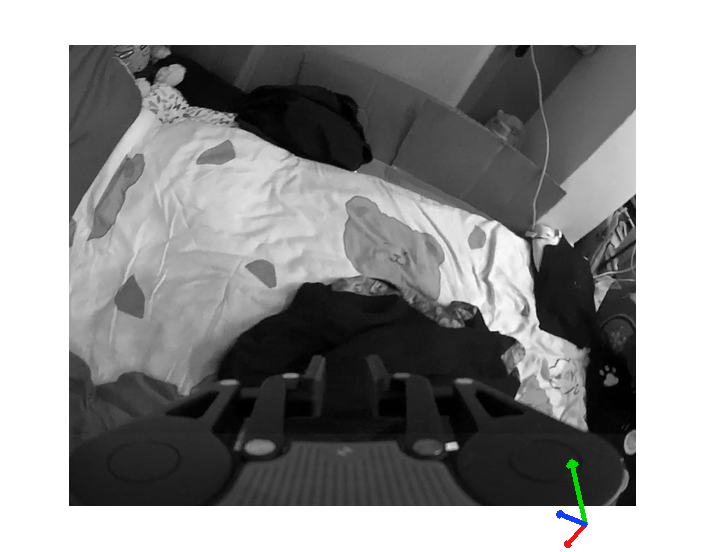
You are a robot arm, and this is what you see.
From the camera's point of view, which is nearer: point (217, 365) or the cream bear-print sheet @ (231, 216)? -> Point (217, 365).
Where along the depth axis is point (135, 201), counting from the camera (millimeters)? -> 351 millimeters.
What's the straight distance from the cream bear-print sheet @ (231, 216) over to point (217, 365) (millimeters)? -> 239 millimeters.
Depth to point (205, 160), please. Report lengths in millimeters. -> 415 millimeters.
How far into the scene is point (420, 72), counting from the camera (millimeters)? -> 510 millimeters.
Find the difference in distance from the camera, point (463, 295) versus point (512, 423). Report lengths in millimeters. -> 470 millimeters.
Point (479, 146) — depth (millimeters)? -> 573 millimeters.
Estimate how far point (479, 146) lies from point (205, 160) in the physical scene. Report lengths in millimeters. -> 582 millimeters.
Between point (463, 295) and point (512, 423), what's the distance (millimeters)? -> 501 millimeters.
